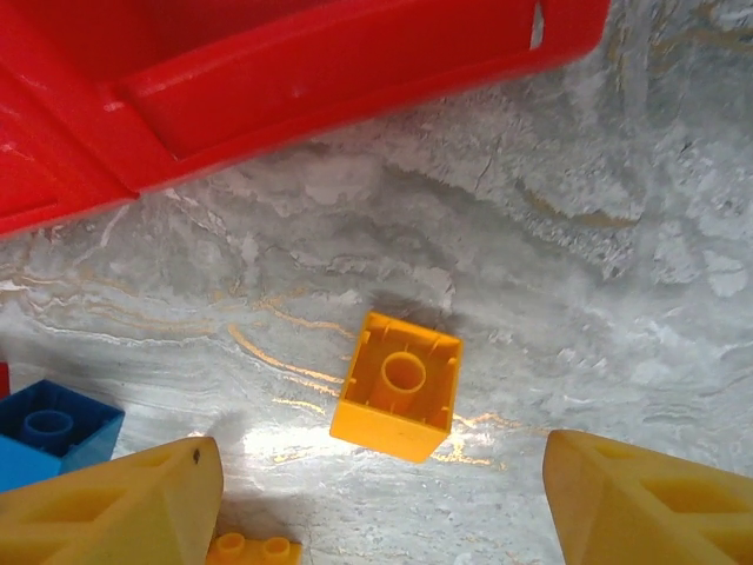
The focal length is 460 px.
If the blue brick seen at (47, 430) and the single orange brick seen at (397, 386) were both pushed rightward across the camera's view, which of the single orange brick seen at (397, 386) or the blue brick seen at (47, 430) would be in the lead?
The single orange brick
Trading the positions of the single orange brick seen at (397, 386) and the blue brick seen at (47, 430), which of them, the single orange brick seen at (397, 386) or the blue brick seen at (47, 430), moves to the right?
The blue brick
